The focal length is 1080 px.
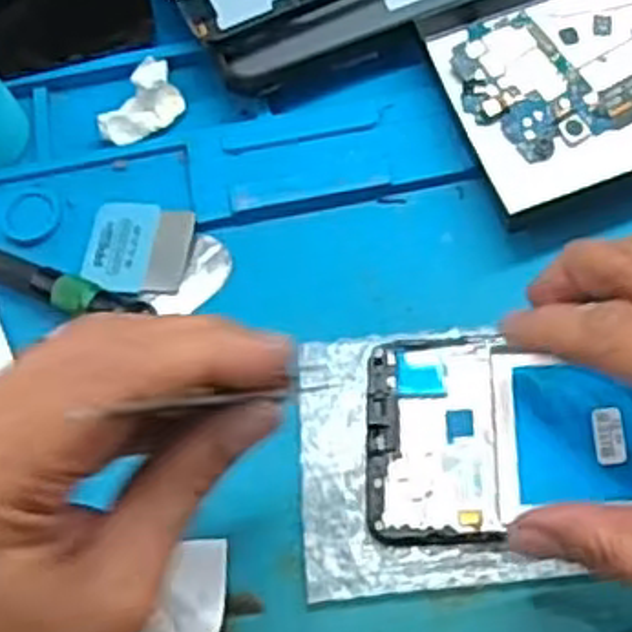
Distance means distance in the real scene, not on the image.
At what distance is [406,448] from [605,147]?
146 mm

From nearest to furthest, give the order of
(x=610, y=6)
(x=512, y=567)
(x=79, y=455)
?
(x=79, y=455), (x=512, y=567), (x=610, y=6)

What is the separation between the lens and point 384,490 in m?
0.38

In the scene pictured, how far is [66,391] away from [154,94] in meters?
0.22

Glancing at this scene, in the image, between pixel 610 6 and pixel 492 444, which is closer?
pixel 492 444

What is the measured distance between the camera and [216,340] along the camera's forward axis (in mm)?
298

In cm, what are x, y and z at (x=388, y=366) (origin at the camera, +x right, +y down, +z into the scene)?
(2.7, 1.8, 39.8)

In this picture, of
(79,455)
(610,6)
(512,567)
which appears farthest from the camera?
(610,6)

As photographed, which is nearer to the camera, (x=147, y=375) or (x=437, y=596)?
(x=147, y=375)

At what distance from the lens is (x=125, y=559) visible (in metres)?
0.30

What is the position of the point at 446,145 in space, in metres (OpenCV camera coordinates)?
(0.053, -0.069, 0.429)

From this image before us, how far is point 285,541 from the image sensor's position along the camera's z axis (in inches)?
15.18

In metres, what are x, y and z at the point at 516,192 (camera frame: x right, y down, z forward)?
(0.077, -0.047, 0.405)

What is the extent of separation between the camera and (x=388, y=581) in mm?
373

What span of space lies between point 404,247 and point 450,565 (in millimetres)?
128

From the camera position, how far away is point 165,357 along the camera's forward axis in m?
0.29

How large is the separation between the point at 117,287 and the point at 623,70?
224mm

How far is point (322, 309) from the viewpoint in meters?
0.42

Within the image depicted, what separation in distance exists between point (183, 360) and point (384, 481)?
11.6cm

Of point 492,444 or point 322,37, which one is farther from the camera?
point 322,37

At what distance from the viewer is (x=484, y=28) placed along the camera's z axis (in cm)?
44.8

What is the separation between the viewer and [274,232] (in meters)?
0.44

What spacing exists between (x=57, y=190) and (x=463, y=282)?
0.563ft
